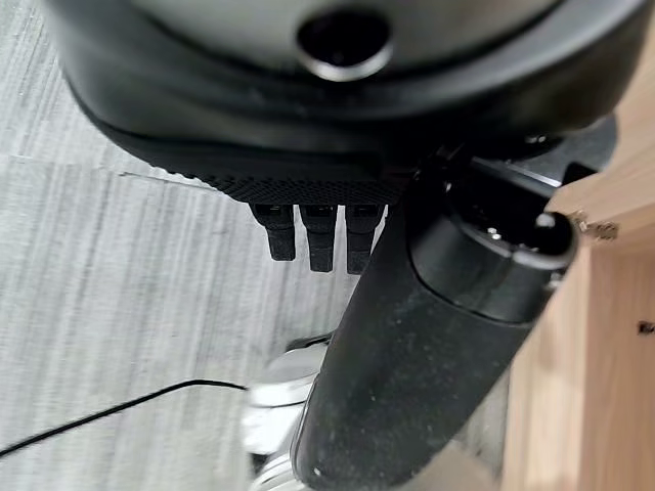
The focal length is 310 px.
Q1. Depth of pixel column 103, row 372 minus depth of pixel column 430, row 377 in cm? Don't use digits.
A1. Forty-nine centimetres.

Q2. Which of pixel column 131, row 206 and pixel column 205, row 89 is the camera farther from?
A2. Pixel column 131, row 206.

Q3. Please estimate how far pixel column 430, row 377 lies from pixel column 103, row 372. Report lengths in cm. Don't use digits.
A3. Sixty-nine centimetres.

